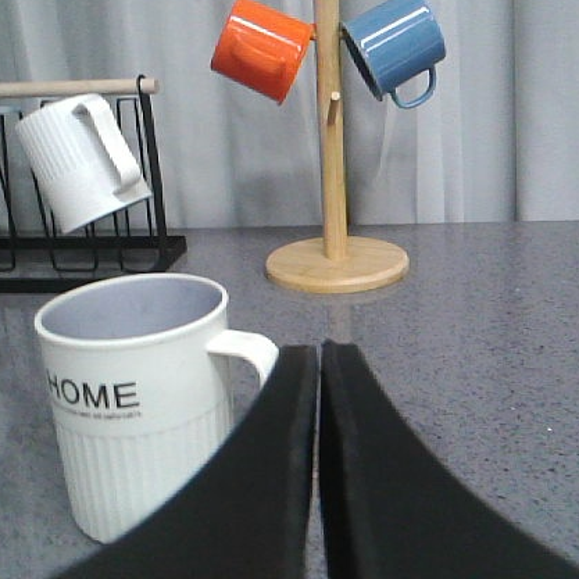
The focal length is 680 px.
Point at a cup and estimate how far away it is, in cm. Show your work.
Pixel: (396, 40)
Edges: (361, 74), (441, 33)
Size in pixels = √((441 - 361)² + (74 - 33)²) = 90 px
True size ≈ 7.2 cm
Depth = focal length × true size / size in pixels = 680 × 7.2 / 90 = 54.4 cm
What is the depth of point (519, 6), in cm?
69.4
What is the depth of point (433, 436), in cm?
36.4
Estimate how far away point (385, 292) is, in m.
0.570
